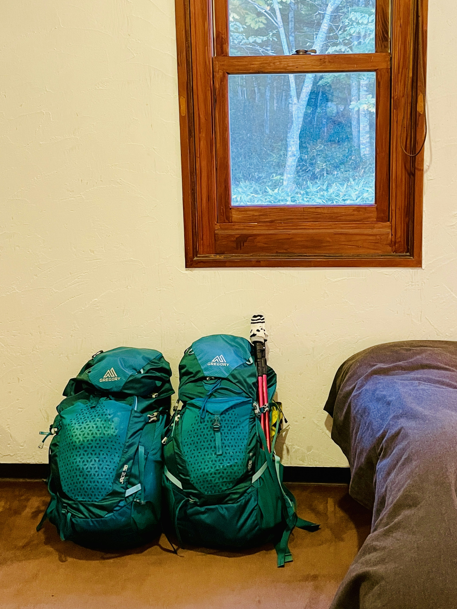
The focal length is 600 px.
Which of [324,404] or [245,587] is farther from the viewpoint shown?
[324,404]

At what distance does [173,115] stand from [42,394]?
1157 millimetres

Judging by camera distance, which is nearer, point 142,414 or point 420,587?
point 420,587

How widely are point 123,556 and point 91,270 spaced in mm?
993

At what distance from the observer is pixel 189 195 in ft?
7.03

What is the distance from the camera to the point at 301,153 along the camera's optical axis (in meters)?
2.16

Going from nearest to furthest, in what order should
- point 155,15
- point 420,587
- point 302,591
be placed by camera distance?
1. point 420,587
2. point 302,591
3. point 155,15

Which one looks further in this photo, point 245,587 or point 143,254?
point 143,254

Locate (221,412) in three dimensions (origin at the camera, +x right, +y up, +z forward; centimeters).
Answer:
(-2, -34, 190)

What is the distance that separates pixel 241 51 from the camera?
6.96 ft

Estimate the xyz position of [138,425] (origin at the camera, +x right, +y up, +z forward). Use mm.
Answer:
(-292, -394, 1968)

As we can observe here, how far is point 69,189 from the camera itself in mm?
2185

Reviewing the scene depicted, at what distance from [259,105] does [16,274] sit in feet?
3.57

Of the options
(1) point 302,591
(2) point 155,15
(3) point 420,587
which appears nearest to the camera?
(3) point 420,587

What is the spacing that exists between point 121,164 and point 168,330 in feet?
2.06

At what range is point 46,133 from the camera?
2.16m

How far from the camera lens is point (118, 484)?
1865 millimetres

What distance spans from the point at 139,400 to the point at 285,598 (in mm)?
751

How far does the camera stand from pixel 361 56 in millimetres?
2047

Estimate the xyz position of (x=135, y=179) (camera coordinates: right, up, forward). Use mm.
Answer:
(-333, 448, 2158)

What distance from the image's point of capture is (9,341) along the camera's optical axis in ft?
7.58

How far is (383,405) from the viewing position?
5.38 ft

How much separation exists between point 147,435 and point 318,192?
104 centimetres
